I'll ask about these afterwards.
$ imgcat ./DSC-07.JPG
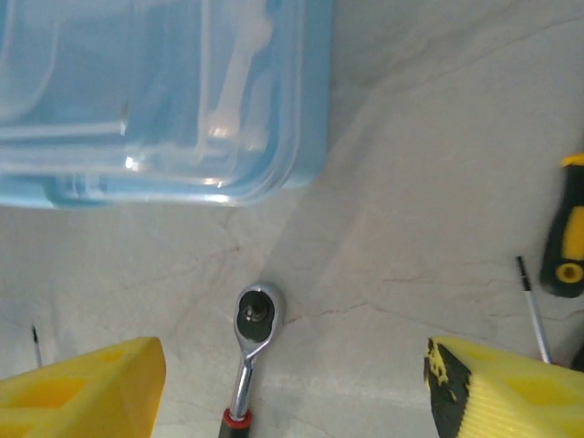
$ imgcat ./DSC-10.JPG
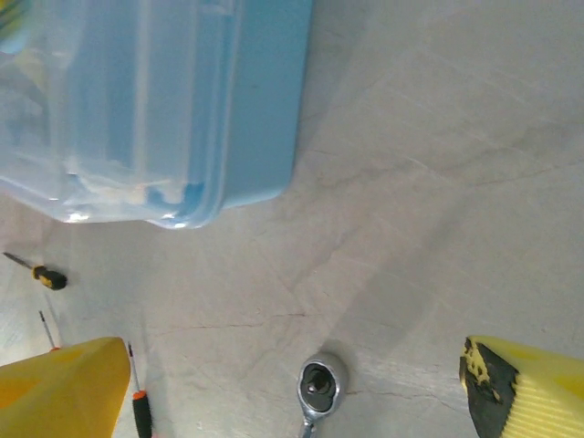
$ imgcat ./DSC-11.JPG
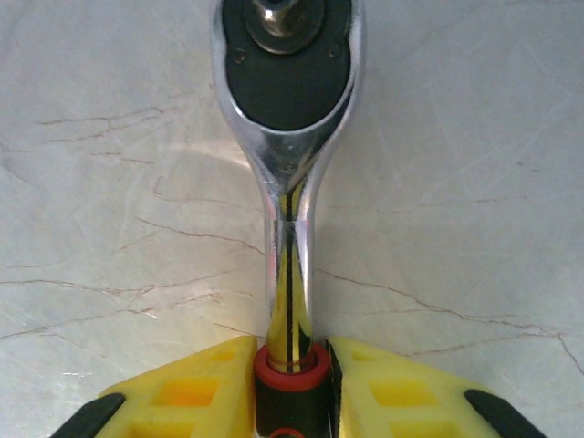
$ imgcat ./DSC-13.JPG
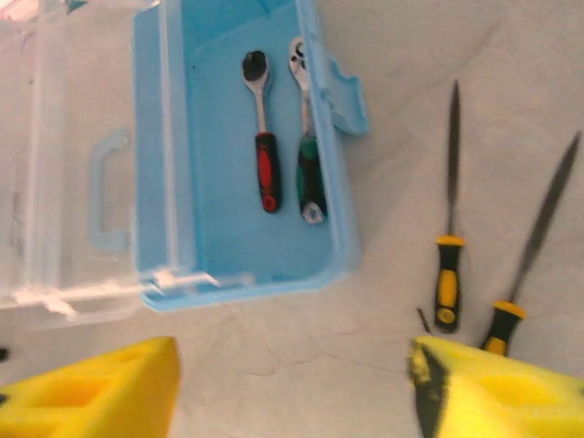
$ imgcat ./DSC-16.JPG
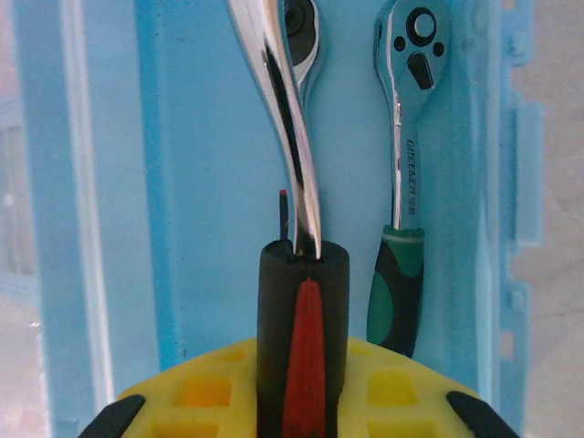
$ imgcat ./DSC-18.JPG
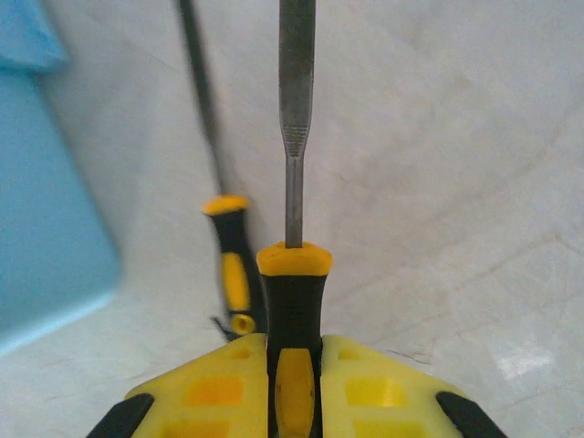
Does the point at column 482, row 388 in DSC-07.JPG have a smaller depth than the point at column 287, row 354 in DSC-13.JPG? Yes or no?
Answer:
Yes
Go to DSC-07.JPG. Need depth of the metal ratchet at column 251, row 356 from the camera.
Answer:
Roughly 8.3 inches
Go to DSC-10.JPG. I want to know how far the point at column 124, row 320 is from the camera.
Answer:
Roughly 13.4 inches
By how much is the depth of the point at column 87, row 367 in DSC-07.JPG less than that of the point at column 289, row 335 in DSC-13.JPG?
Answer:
7.9 inches
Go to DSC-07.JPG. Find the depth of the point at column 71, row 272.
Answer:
Roughly 10.8 inches
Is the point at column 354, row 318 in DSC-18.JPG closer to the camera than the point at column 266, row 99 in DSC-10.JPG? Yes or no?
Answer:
Yes
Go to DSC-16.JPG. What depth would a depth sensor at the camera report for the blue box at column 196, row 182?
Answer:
Roughly 7.2 inches
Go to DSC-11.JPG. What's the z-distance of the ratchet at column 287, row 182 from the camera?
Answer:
Roughly 2.7 inches
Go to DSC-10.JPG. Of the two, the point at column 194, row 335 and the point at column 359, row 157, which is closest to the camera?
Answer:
The point at column 359, row 157
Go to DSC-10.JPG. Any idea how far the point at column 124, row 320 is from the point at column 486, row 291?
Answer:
Roughly 12.2 inches
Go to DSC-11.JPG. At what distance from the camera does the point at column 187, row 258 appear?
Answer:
Roughly 3.5 inches
